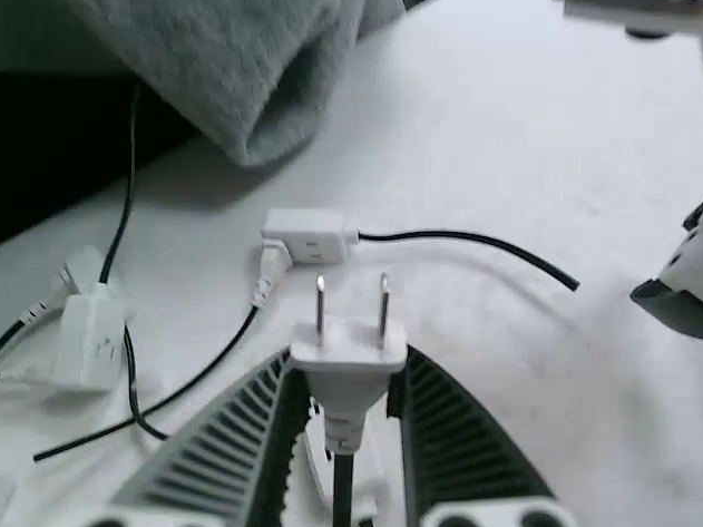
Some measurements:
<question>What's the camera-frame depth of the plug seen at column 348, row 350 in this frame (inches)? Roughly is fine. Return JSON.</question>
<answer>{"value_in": 4}</answer>
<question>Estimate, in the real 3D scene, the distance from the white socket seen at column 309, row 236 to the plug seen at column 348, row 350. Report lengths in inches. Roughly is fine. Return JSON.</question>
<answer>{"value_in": 7}</answer>
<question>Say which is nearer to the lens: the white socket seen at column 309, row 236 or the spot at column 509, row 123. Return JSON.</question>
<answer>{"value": "white socket seen at column 309, row 236"}</answer>
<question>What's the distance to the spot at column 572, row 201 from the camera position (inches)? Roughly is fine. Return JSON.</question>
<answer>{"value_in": 11}</answer>
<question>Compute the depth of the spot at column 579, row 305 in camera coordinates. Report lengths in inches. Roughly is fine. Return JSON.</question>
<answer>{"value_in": 9}</answer>
